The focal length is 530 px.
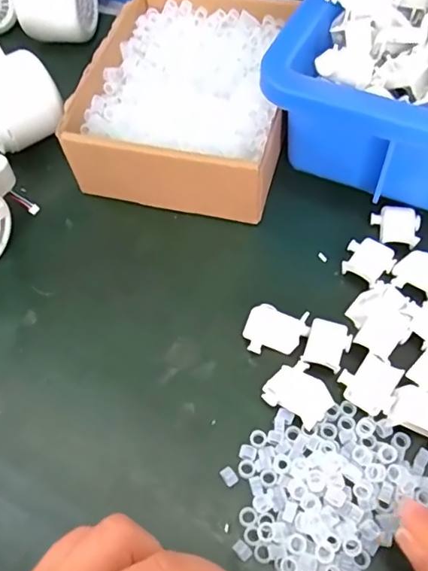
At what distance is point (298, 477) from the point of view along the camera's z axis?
0.830ft

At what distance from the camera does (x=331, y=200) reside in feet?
1.172

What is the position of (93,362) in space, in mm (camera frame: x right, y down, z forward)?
(-69, 44, 301)

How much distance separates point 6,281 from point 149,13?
0.229 metres

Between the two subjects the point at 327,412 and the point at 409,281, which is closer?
the point at 327,412

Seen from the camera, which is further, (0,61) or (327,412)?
(0,61)

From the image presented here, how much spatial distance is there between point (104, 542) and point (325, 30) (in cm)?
29.9

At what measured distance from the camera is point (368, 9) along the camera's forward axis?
326 millimetres

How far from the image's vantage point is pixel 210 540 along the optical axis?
24.8 cm

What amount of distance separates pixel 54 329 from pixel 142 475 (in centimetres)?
10.3

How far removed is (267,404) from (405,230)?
14.4cm

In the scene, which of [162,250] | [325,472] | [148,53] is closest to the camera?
[325,472]

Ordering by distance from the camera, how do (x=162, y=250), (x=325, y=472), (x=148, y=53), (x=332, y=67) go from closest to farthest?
(x=325, y=472), (x=332, y=67), (x=162, y=250), (x=148, y=53)

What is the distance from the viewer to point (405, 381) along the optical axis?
276mm

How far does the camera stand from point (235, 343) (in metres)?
0.303

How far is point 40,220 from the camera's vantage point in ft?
1.202

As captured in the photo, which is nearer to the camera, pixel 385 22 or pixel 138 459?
pixel 138 459

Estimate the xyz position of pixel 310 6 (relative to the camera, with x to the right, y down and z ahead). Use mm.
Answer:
(59, -171, 328)

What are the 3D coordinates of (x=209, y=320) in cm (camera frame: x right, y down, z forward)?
(-0.3, 2.1, 31.5)

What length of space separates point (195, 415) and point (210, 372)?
0.026 m

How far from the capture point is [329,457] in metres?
0.259

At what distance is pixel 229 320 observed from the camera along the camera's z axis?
31.2 cm

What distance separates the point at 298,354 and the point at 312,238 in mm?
88
